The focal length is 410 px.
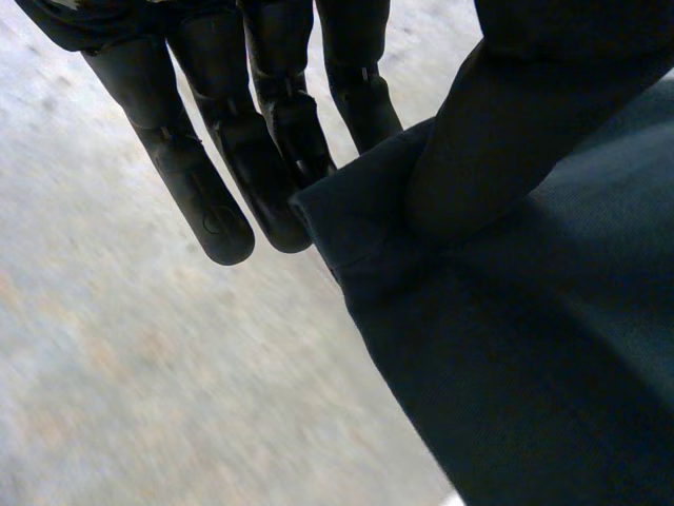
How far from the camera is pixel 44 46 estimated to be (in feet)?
1.931

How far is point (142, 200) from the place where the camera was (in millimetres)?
568

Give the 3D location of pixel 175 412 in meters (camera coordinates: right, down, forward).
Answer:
(-0.206, 0.197, 0.520)

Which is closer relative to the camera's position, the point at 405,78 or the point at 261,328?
the point at 261,328

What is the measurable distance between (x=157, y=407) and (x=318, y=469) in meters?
0.221

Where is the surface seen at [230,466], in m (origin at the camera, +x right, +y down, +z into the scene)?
(-0.136, 0.265, 0.518)

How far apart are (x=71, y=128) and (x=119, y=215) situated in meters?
0.145

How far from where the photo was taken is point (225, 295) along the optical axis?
562 millimetres

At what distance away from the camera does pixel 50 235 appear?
536mm

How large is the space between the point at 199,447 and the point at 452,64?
709 millimetres

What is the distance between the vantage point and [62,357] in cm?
50.9

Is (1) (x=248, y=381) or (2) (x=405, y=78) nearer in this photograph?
(1) (x=248, y=381)

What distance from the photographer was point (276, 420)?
0.540 metres

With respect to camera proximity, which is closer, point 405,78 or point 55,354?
point 55,354

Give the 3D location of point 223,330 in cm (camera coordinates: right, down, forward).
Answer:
(-15.3, 9.9, 55.2)

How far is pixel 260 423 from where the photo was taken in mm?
536

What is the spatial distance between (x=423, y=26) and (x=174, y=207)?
52.3 centimetres

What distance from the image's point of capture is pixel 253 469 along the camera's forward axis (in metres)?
0.522

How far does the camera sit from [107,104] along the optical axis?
588 mm

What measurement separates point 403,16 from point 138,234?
22.36 inches

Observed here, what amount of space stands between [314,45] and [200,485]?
659mm
